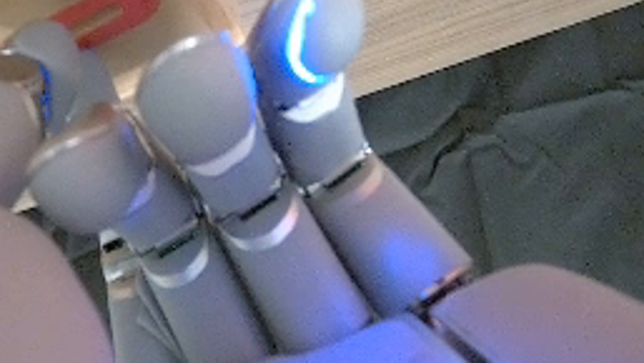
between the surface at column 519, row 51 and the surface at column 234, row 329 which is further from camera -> the surface at column 519, row 51
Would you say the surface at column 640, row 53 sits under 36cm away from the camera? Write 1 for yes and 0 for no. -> 0
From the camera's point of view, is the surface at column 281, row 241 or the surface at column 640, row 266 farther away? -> the surface at column 640, row 266
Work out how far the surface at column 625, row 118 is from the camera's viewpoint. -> about 53.9cm
